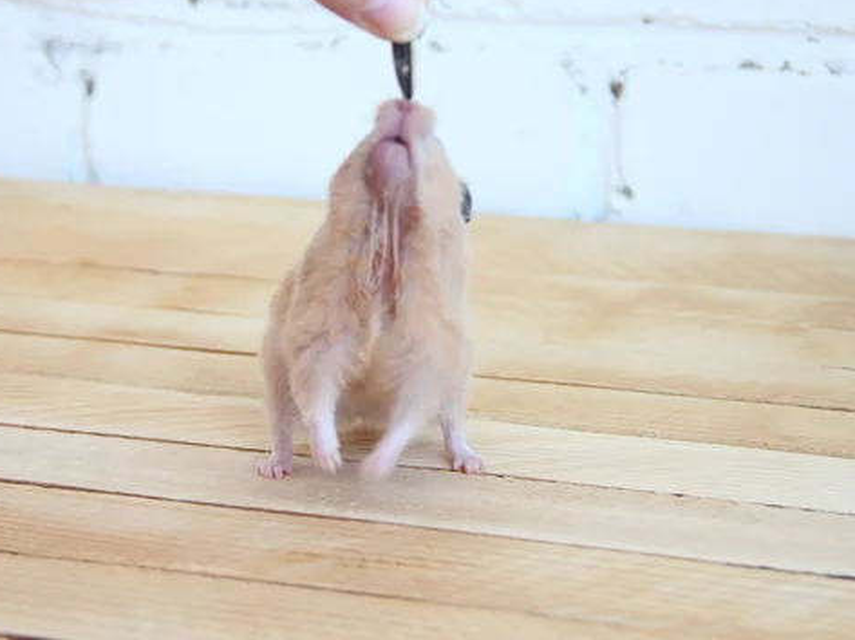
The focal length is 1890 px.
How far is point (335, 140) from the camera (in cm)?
87.8
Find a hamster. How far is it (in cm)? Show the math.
Location: (378, 306)
Edges: (338, 469), (418, 103)
Size in pixels = √((418 - 338)² + (469 - 103)²) = 375 px
Actual size ≈ 10.7 cm
Distance from the camera = focal length × actual size / size in pixels = 1890 × 10.7 / 375 = 53.9 cm
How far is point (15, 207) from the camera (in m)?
0.839
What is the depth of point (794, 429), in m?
0.598
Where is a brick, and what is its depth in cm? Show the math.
Location: (333, 107)
Edges: (91, 107), (601, 122)
Size in pixels = √((601 - 91)² + (122 - 107)²) = 510 px
Actual size ≈ 23.5 cm
Distance from the camera = focal length × actual size / size in pixels = 1890 × 23.5 / 510 = 87.1 cm
